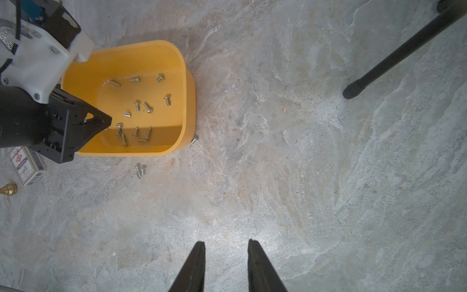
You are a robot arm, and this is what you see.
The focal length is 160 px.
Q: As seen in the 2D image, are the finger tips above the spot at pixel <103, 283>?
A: Yes.
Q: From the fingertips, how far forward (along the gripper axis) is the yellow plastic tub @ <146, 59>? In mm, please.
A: 265 millimetres forward.
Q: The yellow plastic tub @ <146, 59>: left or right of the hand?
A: Hmm, left.
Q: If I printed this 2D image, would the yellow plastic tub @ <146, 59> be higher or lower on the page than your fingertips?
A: The yellow plastic tub @ <146, 59> is higher in the 2D image.
